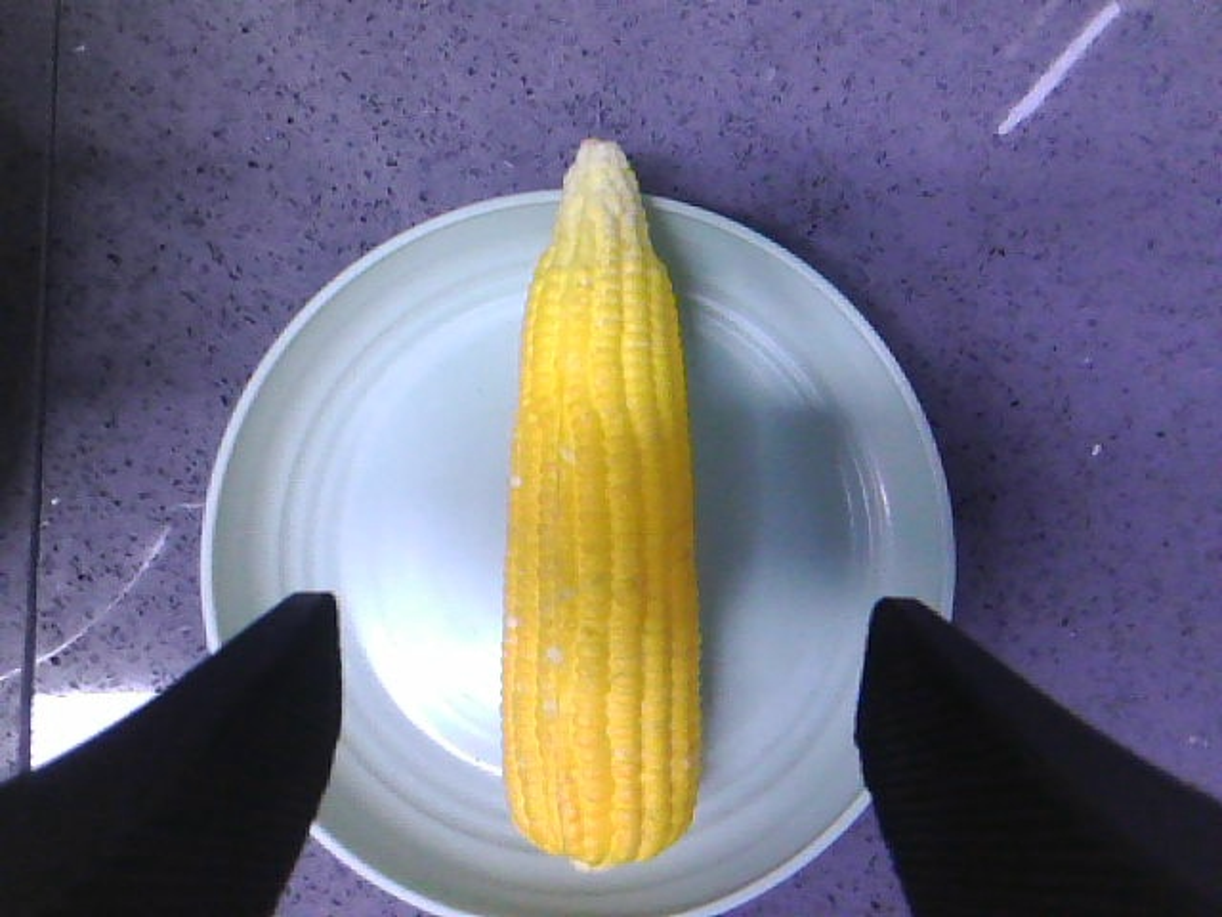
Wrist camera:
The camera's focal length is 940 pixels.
Q1. is the bright cob thinner than 70 mm across
[A] Yes [B] No
A1. A

Q2. wondering how long the bright cob is
[A] 179 mm [B] 381 mm [C] 261 mm
A2. A

Q3. Distance between the bright cob and the pale green plate please
[A] 9 mm [B] 18 mm [C] 38 mm [D] 78 mm
A3. D

